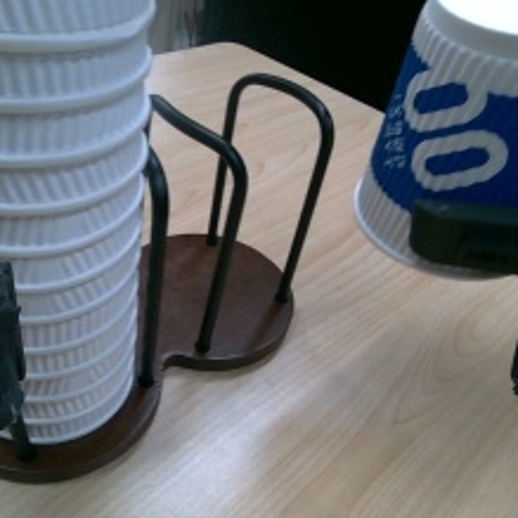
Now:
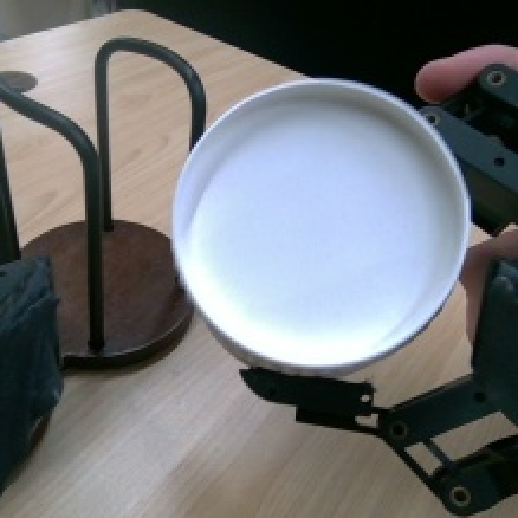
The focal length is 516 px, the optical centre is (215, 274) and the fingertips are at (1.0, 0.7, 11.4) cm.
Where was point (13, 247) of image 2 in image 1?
[164, 249]
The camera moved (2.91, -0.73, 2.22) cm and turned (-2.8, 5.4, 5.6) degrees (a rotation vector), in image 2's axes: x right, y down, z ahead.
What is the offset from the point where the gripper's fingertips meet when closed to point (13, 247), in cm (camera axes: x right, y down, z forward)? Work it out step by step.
Match in image 1: (164, 249)
Lens distortion: small
Corrected for the turn = (164, 249) rotated by (2.8, -5.4, -5.6) degrees = (111, 231)
Shift in x = 111 - 13 = 98 px
Pixels from centre = 111 - 215 = -104 px
Depth = (focal length * move right - pixels from centre * move ahead) / shift = (516 * 2.91 - (-104) * 2.22) / 98 = (1501.56 - (-230.88)) / 98 = 1732.44 / 98 = 17.7 cm
Right of the camera = (x - centre x) * depth / focal length = (13 - 215) * 17.7 / 516 = -6.9 cm
Down from the camera = (y - centre y) * depth / focal length = (247 - 274) * 17.7 / 516 = -0.9 cm
From the fingertips = (right, down, depth) - fingertips = (-6.9, -0.9, 17.7) - (1.0, 0.7, 11.4) = (-7.9, -1.6, 6.3) cm
Between the fingers? no
